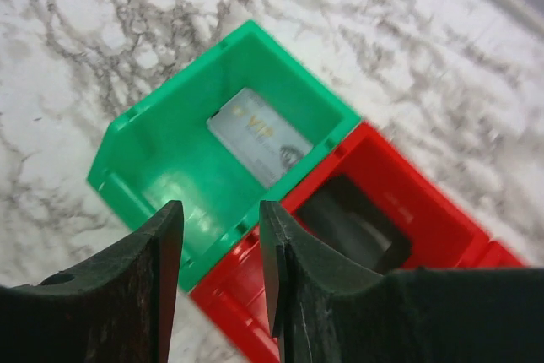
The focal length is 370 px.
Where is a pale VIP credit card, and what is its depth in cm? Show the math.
Location: (255, 132)
Opposite edges: (236, 157), (279, 115)
Size in pixels = √((279 − 236)² + (157 − 115)²) = 60 px
Physical size ≈ 5.8 cm
Distance from the camera = focal length × physical size / size in pixels = 370 × 5.8 / 60 = 35.8 cm
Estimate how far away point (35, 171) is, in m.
0.32
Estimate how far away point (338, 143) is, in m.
0.26
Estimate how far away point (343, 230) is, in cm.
31.3
